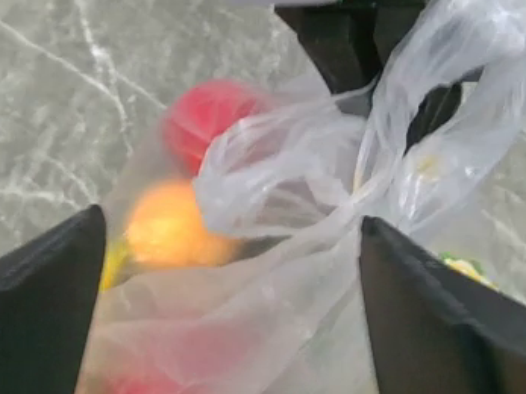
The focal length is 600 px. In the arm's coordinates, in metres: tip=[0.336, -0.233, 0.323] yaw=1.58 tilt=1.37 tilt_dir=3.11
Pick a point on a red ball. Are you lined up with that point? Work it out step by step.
Red ball: pixel (208, 118)
Where the gripper would land if lowered vertically: (175, 382)
Gap right in the picture ≈ 0.009 m
Gap up in the picture ≈ 0.173 m
Picture right, in the arm's axes = (cos(yaw), sin(yaw)) = (cos(1.58), sin(1.58)) = (-0.009, 1.000)
Picture up, in the arm's axes = (-sin(yaw), cos(yaw)) = (-1.000, -0.009)
Move = gap right × picture right + gap up × picture up = 0.009 × (-0.009, 1.000) + 0.173 × (-1.000, -0.009) = (-0.173, 0.007) m
New position = tip + move = (0.336, -0.233) + (-0.173, 0.007) = (0.163, -0.226) m
Distance to move = √((-0.173)² + 0.007²) = 0.173 m
Lined up (within 0.02 m)? 0.173 ≥ 0.02, so no
